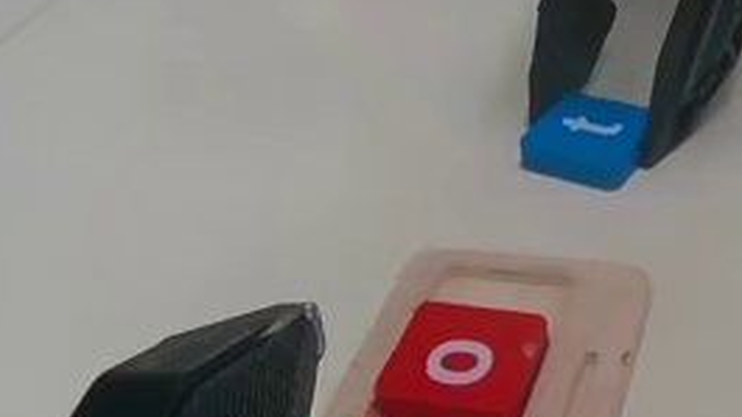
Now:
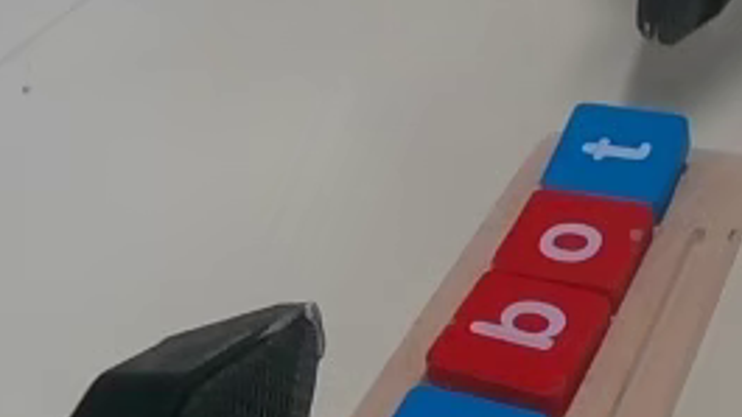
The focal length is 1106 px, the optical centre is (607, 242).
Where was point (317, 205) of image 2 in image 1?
hidden
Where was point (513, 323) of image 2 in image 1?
out of view
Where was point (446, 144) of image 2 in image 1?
[310, 269]
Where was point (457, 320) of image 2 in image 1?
out of view
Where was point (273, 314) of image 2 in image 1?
on the gripper
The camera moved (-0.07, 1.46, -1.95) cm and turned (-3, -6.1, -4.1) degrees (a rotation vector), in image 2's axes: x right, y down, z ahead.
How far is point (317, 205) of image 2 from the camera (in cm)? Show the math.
Same point in image 1: hidden, so can't triangulate
Depth ≈ 28.7 cm
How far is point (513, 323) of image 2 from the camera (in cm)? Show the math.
Same point in image 1: out of view, so can't triangulate
Depth ≈ 23.1 cm
